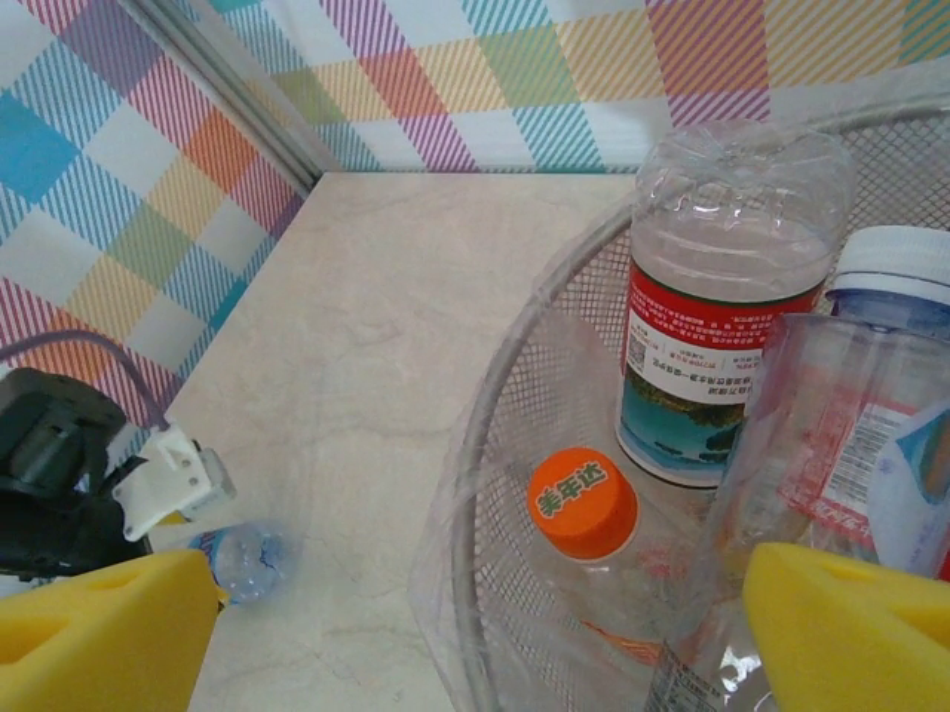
[request] How big is the sideways gap from the hand to the orange-capped bottle seen at (x=582, y=506), and which way? Answer in a sentence.
[reply] The lateral offset of the orange-capped bottle seen at (x=582, y=506) from the gripper fingertips is 3.1 cm right.
[request] How far are the fingers' ends from the red-labelled bottle seen at (x=728, y=297)? Reply in plain English.
[reply] Distance from the fingertips to the red-labelled bottle seen at (x=728, y=297): 12.3 cm.
[request] Identify whether the white-capped bottle seen at (x=891, y=297) is left or right of the gripper in the image. Answer in a sentence.
[reply] Relative to the gripper, the white-capped bottle seen at (x=891, y=297) is on the right.
